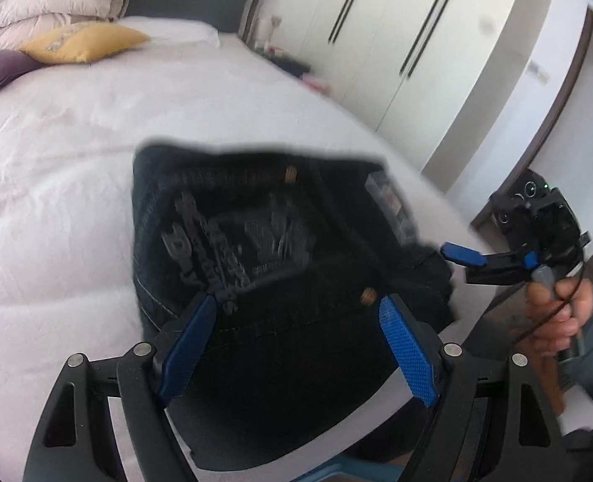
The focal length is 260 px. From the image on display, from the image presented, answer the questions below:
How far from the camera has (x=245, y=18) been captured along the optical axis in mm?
1390

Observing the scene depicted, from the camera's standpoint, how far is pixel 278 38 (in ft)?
5.67

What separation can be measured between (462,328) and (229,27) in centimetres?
209.1

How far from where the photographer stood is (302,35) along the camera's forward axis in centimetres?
175.0

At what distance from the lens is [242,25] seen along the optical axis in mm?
1430

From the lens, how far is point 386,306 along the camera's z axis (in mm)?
105

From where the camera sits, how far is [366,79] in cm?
154.1

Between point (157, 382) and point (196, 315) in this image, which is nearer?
point (157, 382)

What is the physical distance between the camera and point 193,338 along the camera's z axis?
8.3 centimetres

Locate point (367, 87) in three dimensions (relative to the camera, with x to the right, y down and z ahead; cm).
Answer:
(50.1, -108.4, 155.6)

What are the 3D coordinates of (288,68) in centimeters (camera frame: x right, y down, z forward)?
(-6.1, -131.1, 166.2)

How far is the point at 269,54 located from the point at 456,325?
2.03m

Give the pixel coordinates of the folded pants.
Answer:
[288, 294]

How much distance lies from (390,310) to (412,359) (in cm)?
2.8

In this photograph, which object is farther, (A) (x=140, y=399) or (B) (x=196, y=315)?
(B) (x=196, y=315)

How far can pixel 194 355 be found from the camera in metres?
0.08

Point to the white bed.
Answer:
(75, 177)
